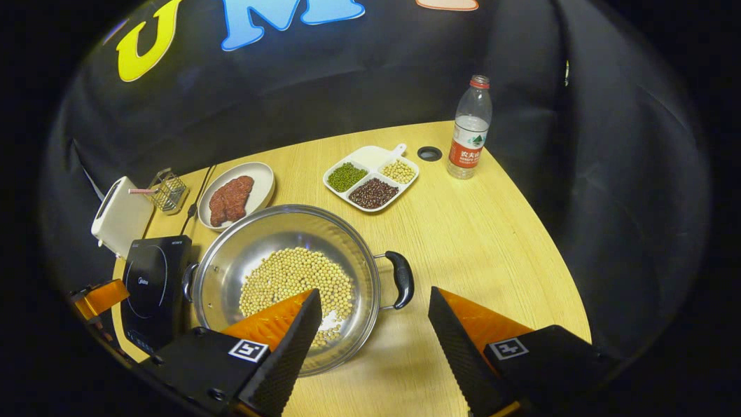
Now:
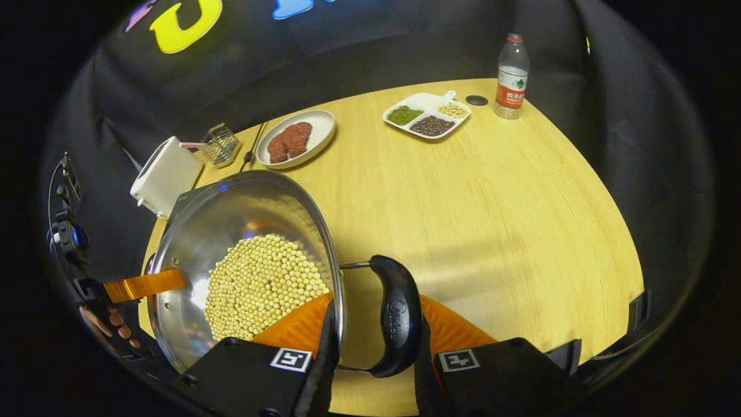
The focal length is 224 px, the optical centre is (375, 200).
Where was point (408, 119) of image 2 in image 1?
[349, 183]
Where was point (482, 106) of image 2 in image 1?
[434, 162]
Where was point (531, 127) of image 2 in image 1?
[485, 187]
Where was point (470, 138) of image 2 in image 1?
[413, 208]
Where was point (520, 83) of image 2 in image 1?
[478, 139]
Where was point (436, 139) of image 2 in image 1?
[375, 212]
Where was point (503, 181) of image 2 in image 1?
[442, 264]
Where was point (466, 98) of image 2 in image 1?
[418, 151]
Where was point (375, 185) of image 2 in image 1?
[307, 263]
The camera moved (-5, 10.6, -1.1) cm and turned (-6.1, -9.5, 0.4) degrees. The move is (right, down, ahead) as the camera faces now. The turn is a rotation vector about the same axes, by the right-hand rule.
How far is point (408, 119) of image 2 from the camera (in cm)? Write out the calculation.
Same point in image 1: (349, 183)
Lens distortion: too large to triangulate
Depth by eye ~ 44.3 cm
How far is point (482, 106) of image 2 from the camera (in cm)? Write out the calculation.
Same point in image 1: (434, 162)
Lens distortion: too large to triangulate
Depth by eye ~ 44.6 cm
